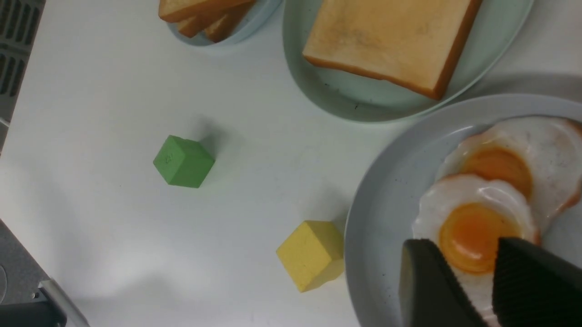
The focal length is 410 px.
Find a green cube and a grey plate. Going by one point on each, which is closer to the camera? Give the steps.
Green cube: pixel (183, 161), depth ≈ 37.0 cm
Grey plate: pixel (398, 178), depth ≈ 28.0 cm
Compare the depths: 28.0 < 37.0
Closer: grey plate
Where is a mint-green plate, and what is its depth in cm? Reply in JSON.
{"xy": [362, 99], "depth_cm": 30.8}
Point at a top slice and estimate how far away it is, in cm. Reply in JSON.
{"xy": [391, 40], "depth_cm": 28.1}
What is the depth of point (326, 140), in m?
0.325
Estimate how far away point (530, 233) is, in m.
0.218
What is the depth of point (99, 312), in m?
0.474
